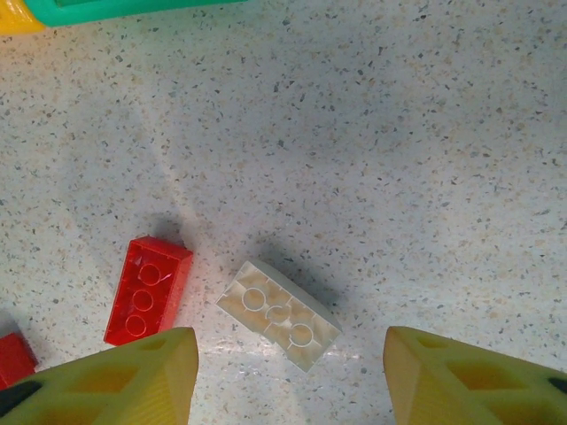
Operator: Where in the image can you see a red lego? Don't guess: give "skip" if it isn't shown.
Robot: (148, 289)
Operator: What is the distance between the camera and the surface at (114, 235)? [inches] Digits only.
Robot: 8.6
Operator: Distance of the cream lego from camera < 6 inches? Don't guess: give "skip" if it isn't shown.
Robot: no
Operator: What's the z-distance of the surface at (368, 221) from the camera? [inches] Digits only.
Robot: 7.9
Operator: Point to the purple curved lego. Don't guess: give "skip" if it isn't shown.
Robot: skip
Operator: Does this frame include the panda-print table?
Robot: no
